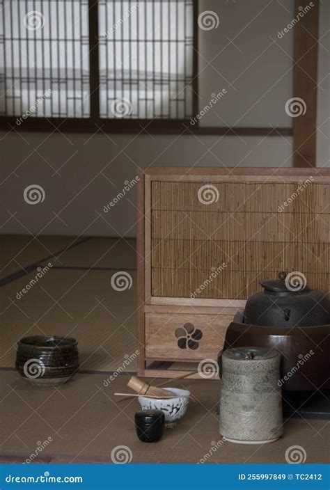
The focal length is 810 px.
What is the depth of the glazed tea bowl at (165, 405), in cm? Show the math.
Edge pixels: (137, 399), (189, 399)
Physical span: about 17.0 cm
Apparent span = 189 - 137 = 52 px
Depth = focal length * physical span / apparent span = 810 * 17.0 / 52 = 264.8 cm
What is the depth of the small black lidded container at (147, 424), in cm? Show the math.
Edge pixels: (149, 410), (149, 443)
Physical span: about 10.4 cm
Apparent span = 443 - 410 = 33 px
Depth = focal length * physical span / apparent span = 810 * 10.4 / 33 = 255.3 cm
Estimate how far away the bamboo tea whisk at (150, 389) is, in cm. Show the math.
Edge pixels: (130, 378), (174, 397)
Physical span: about 16.5 cm
Apparent span = sqrt((174 - 130)^2 + (397 - 378)^2) = 48 px
Depth = focal length * physical span / apparent span = 810 * 16.5 / 48 = 278.4 cm
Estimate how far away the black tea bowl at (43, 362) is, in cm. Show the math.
Edge pixels: (14, 362), (79, 362)
Physical span: about 25.0 cm
Apparent span = 79 - 14 = 65 px
Depth = focal length * physical span / apparent span = 810 * 25.0 / 65 = 311.5 cm
